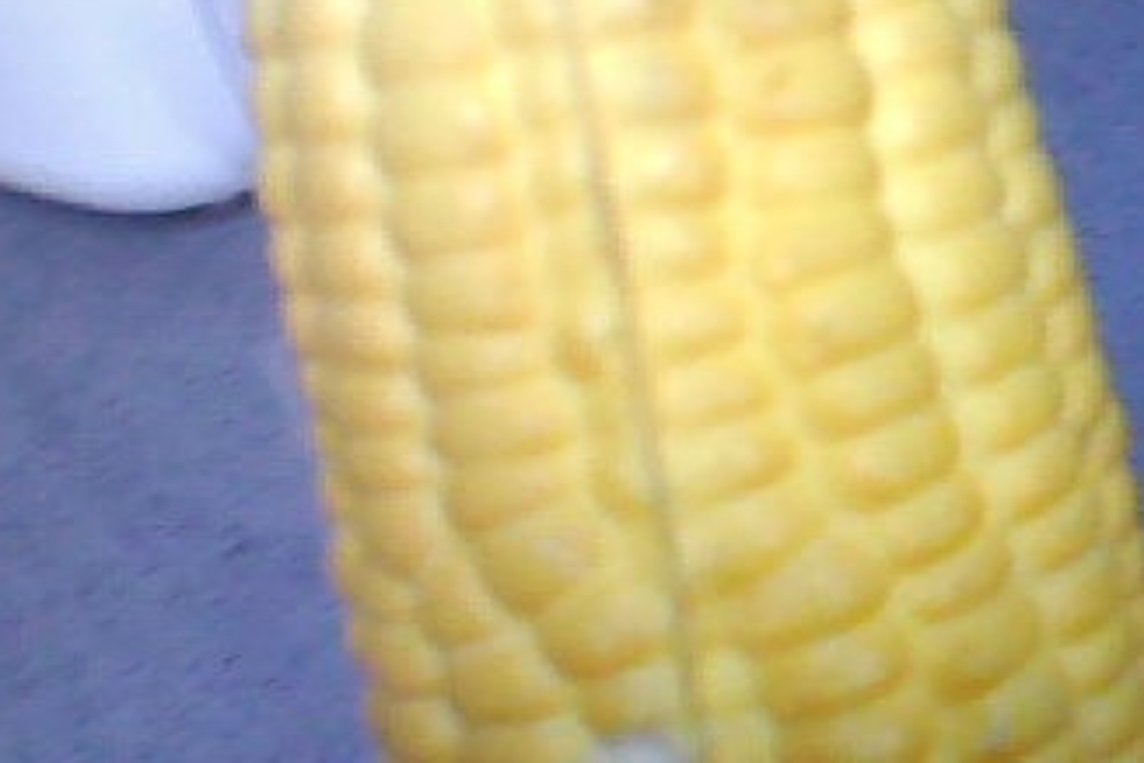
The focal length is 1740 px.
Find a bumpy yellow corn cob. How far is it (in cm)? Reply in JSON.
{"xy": [743, 568], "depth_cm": 8.7}
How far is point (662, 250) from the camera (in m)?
0.085
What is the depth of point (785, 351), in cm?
8.6
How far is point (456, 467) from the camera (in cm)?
8.8
